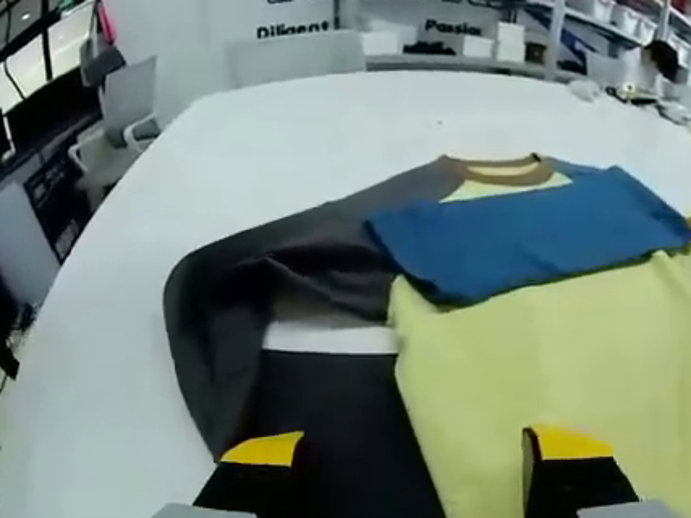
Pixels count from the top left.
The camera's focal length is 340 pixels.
Query: Where along the depth axis is pixel (424,458), counting from the camera?
(1) 0.120 meters
(2) 0.057 meters
(3) 0.254 meters
(4) 0.537 meters
Result: (1)
Query: What is the Euclidean distance between pixel (185,496) and pixel (382,125)?
(1) 0.079 meters
(2) 0.143 meters
(3) 0.473 meters
(4) 0.261 meters
Result: (3)
Query: Can you measure pixel (164,471) to pixel (591,131)?
(1) 0.736 meters
(2) 0.426 meters
(3) 0.247 meters
(4) 1.271 meters
Result: (1)
Query: From the camera, how far is pixel (164,471)?
(1) 0.125 meters
(2) 0.069 meters
Result: (1)
Query: Is pixel (669,230) more remote from the camera than pixel (591,131)?
(1) Yes
(2) No
Result: (2)
